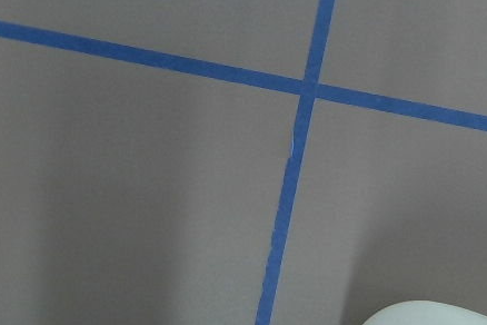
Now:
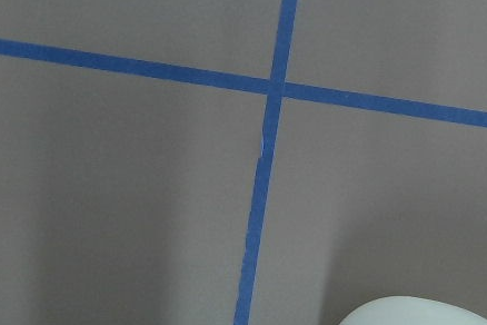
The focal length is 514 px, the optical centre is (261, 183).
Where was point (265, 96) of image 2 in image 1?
[297, 96]
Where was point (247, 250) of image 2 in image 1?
[273, 249]
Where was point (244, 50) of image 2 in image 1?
[279, 49]
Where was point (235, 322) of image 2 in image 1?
[257, 319]
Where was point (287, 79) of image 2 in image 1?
[321, 80]
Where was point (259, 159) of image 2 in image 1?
[289, 159]
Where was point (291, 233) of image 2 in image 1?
[318, 233]
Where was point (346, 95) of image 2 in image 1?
[378, 98]
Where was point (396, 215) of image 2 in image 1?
[422, 220]
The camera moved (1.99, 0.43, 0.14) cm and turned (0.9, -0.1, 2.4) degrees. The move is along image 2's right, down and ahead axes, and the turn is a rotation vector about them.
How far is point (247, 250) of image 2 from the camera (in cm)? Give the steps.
Same point in image 1: (273, 249)
Lens distortion: small
Without the rotation = (273, 249) rotated by (-0.9, 0.1, -2.4) degrees = (277, 257)
Parallax in x = 277 - 247 = 30 px
Pixels from centre = 277 - 261 = 16 px
Depth = (focal length × move right - pixels from centre × move ahead) / parallax = (514 × 1.99 - 16 × 0.14) / 30 = (1022.86 - 2.24) / 30 = 1020.62 / 30 = 34.0 cm
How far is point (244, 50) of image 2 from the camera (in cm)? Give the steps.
Same point in image 1: (279, 49)
Lens distortion: small
Without the rotation = (279, 49) rotated by (-0.9, 0.1, -2.4) degrees = (274, 57)
Parallax in x = 274 - 244 = 30 px
Pixels from centre = 274 - 261 = 13 px
Depth = (focal length × move right - pixels from centre × move ahead) / parallax = (514 × 1.99 - 13 × 0.14) / 30 = (1022.86 - 1.82) / 30 = 1021.04 / 30 = 34.0 cm
